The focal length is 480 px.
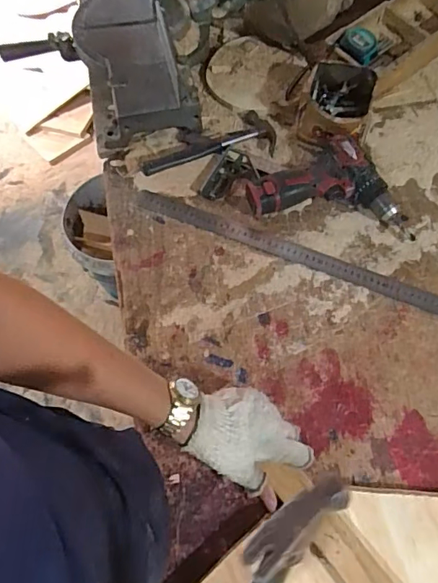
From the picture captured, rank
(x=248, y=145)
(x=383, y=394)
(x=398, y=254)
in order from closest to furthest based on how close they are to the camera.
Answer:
(x=383, y=394) → (x=398, y=254) → (x=248, y=145)

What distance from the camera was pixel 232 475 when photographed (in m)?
0.543

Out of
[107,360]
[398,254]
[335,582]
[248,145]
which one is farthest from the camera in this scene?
[248,145]

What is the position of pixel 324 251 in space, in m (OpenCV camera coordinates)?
(0.158, -0.060, 0.702)

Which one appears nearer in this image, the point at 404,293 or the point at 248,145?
the point at 404,293

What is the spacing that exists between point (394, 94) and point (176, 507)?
0.732m

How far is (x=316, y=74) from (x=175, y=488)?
64.7cm

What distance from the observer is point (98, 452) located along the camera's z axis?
426 millimetres

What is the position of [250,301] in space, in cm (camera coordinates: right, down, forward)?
(4.5, 1.2, 68.0)

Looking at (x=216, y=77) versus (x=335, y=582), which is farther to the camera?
(x=216, y=77)

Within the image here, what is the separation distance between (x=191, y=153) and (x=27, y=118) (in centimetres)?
155.4

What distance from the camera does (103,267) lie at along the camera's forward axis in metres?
1.232

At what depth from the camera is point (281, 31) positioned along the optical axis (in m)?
0.826

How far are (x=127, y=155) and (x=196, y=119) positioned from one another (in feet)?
0.420

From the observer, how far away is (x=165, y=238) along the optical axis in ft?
2.375

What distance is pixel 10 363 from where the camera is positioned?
0.437 m

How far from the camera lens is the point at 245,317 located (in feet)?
2.200

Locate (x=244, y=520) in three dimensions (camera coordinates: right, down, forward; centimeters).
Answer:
(3.0, 25.9, 57.2)

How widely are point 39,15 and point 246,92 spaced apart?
160.7 centimetres

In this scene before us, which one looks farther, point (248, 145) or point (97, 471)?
point (248, 145)

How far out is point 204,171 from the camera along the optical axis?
0.758m

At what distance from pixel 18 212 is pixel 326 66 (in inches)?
48.78

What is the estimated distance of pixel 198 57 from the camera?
82.5 centimetres
